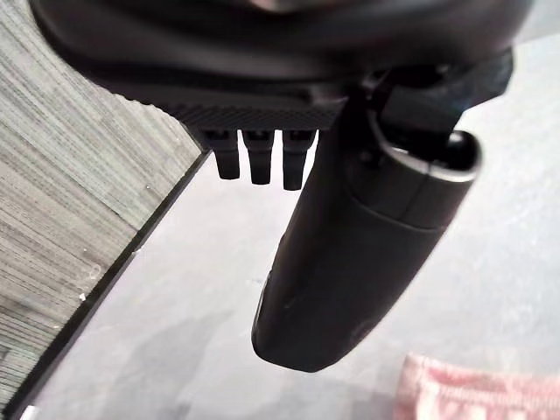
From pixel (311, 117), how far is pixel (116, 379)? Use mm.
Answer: 597
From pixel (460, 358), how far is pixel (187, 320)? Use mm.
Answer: 432
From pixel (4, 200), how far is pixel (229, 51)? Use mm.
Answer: 710
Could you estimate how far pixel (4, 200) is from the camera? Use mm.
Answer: 512
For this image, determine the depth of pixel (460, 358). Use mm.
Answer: 281
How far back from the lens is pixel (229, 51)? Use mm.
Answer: 46
